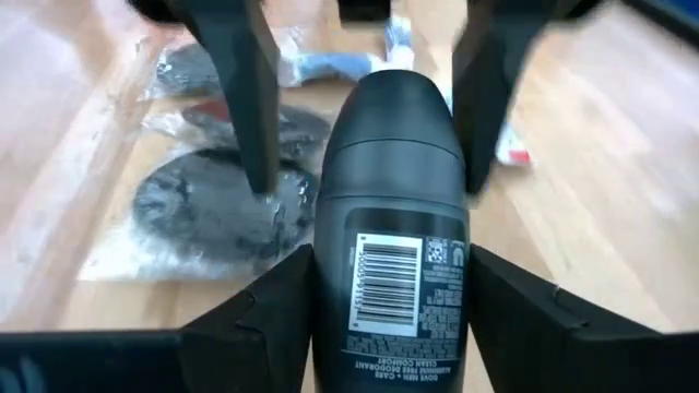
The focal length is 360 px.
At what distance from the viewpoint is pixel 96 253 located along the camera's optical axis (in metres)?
0.173

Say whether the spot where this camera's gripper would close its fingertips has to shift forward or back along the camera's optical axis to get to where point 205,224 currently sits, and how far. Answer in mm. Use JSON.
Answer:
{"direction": "forward", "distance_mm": 53}

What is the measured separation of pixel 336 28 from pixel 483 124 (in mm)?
311

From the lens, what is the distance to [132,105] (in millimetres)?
251

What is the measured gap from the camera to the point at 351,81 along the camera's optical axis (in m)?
0.295

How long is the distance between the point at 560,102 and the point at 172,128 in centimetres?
31.1

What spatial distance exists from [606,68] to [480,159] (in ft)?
1.197

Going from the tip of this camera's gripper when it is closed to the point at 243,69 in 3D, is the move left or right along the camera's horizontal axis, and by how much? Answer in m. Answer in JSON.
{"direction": "left", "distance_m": 0.042}

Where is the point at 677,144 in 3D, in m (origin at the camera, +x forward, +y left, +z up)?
(0.282, -0.260, 0.043)

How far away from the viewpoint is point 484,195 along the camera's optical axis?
0.224 meters

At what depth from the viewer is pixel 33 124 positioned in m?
0.229

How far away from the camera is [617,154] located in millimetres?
266

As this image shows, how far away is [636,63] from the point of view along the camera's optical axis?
0.374 meters

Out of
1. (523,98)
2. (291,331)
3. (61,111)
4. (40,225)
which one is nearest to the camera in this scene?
(291,331)

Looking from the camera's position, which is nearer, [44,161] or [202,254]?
[202,254]

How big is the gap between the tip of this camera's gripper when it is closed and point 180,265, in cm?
9.8

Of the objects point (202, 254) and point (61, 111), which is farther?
point (61, 111)

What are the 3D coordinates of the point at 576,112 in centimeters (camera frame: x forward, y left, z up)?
(29.9, -19.0, 7.3)

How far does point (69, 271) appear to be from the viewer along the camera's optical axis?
16.6cm

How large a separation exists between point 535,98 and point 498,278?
28.0 centimetres

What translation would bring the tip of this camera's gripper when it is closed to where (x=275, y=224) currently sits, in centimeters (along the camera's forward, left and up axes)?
(5.7, 4.5, 0.7)

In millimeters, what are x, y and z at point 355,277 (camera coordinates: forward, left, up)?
(82, -1, -18)

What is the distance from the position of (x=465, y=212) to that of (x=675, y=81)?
0.412m

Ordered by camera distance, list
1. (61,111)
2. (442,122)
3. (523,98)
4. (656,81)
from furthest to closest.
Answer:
1. (656,81)
2. (523,98)
3. (61,111)
4. (442,122)

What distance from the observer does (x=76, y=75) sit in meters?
0.268

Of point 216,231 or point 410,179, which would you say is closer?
point 410,179

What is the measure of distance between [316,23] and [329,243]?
1.111 feet
